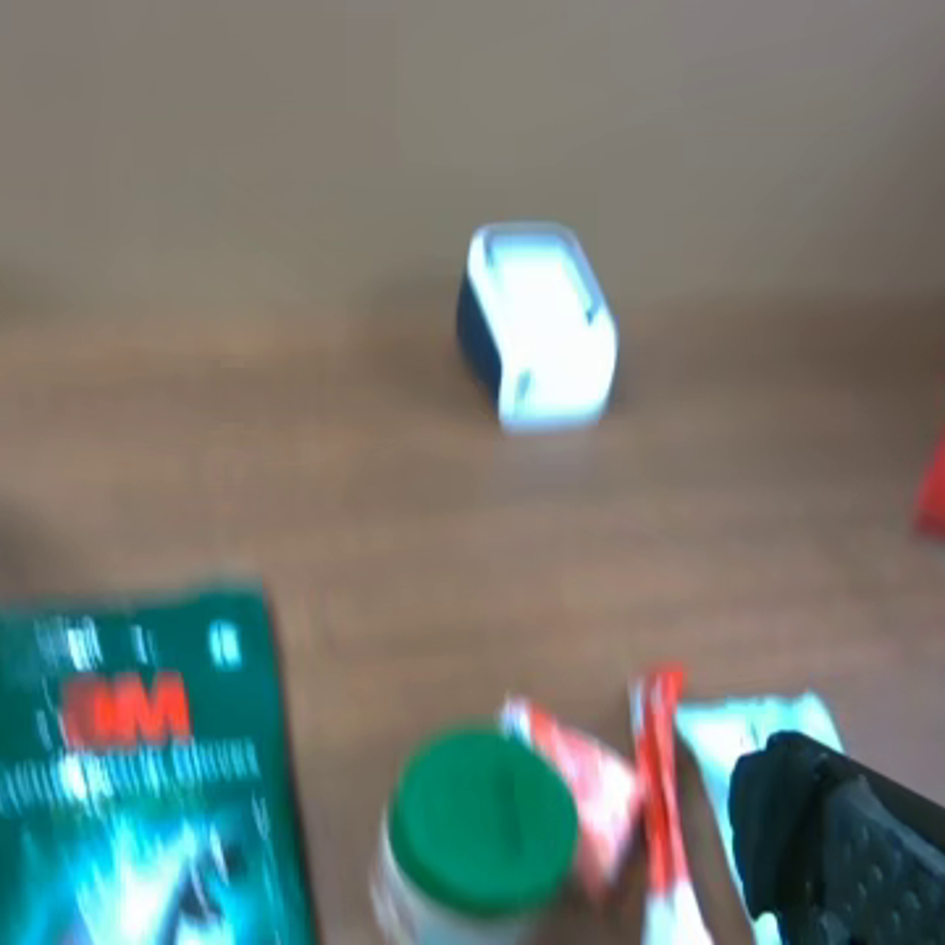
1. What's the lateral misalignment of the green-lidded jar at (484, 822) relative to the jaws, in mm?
48 millimetres to the right
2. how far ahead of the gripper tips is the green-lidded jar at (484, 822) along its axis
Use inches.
roughly 5.6 inches
